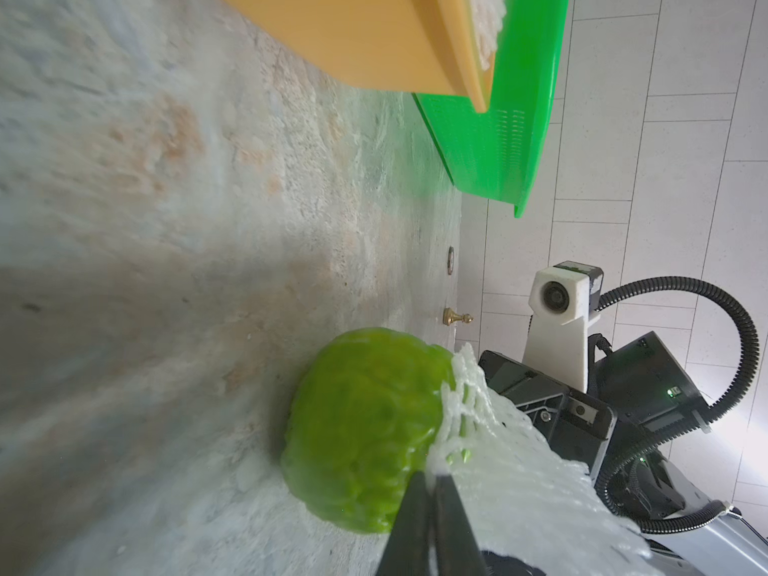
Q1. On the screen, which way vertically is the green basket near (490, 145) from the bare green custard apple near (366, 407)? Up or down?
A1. up

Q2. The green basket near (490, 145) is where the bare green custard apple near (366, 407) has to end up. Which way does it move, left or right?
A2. right

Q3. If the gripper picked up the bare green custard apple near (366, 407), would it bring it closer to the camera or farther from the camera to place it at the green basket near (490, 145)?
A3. farther

